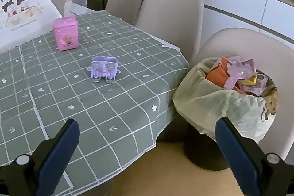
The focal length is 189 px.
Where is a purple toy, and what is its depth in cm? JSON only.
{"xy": [104, 69], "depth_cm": 43.0}
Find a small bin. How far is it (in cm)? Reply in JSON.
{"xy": [231, 109], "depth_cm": 34.1}
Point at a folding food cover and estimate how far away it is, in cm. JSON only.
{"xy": [13, 17], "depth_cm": 57.9}
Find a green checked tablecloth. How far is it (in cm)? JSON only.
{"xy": [25, 90], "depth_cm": 39.5}
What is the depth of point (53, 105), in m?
0.367
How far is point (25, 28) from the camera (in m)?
0.615
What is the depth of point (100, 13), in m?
0.862
